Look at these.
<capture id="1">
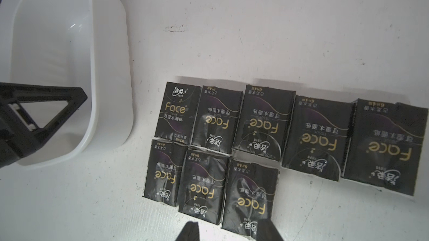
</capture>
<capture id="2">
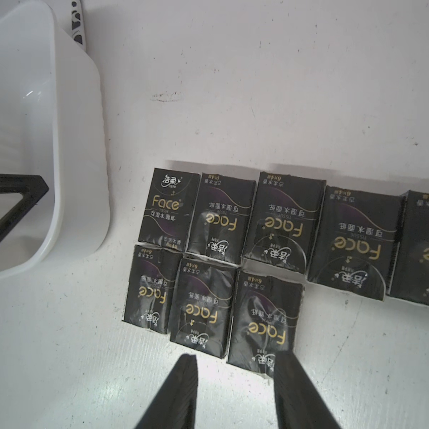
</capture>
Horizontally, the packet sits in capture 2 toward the right.
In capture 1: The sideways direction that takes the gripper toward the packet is right.
